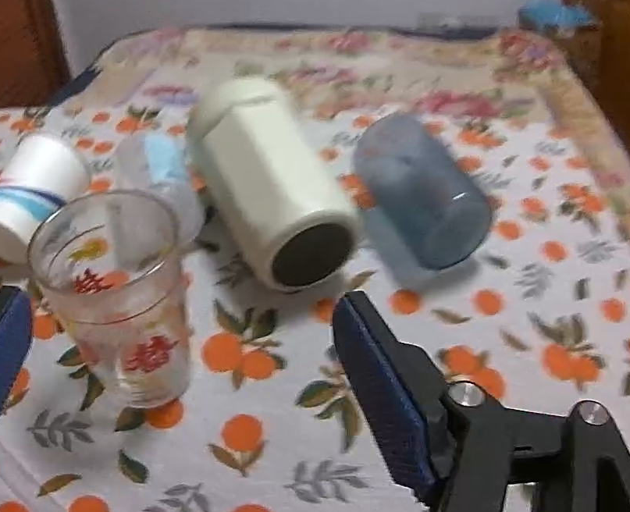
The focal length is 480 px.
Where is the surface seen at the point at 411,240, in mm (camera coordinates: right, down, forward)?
(62, -9, 306)

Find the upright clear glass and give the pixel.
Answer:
(117, 288)

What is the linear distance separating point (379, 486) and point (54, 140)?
1.037ft

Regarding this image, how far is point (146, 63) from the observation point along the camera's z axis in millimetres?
1161

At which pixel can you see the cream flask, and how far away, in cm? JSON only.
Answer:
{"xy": [272, 186], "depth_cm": 26.9}

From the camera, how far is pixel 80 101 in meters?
0.978

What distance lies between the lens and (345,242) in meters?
0.284

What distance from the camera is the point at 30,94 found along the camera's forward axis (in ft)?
3.579

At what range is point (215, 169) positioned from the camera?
0.301 meters

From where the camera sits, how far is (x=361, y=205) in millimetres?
366

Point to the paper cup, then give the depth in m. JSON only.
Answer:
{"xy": [30, 197], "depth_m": 0.284}

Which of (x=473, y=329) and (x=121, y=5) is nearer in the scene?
(x=473, y=329)

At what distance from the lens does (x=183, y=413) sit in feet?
0.788

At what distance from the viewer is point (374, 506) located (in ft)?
0.691

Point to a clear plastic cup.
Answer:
(163,172)

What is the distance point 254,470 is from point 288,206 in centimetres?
14.0

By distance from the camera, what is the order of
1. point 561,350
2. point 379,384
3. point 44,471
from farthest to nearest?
point 561,350
point 44,471
point 379,384

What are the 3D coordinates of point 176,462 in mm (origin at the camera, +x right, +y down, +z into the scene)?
(-62, 106, 219)

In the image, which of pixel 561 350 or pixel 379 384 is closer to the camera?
pixel 379 384

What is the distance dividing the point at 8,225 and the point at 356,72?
103.7 centimetres

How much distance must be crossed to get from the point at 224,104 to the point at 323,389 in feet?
0.634
